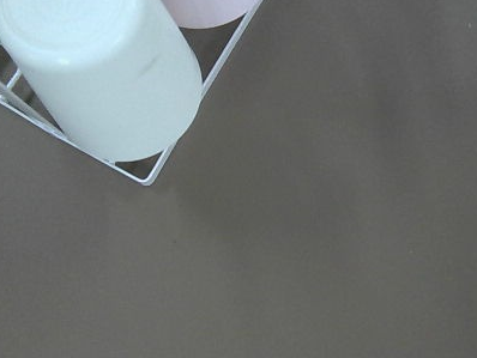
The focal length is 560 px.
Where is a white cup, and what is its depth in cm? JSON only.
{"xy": [88, 30], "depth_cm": 20.0}
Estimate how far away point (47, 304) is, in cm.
34.3
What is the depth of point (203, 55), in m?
0.369
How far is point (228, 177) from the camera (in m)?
0.362
